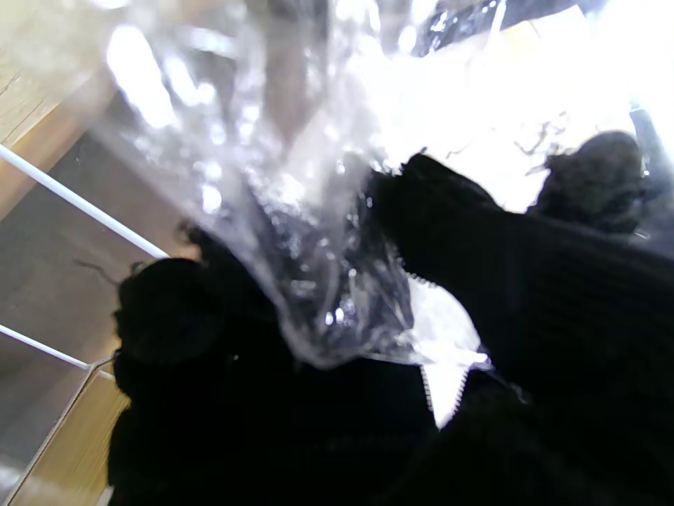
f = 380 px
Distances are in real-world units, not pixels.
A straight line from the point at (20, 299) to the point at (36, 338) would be 39 millimeters long.
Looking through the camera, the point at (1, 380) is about 359 millimeters away.
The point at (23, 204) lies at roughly 380 millimeters from the camera.
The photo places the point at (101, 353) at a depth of 394 millimeters.
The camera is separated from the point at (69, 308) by 387 millimeters.
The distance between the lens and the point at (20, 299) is 367 millimeters.
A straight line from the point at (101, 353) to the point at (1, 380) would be 78 millimeters long.
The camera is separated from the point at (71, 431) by 377 millimeters.
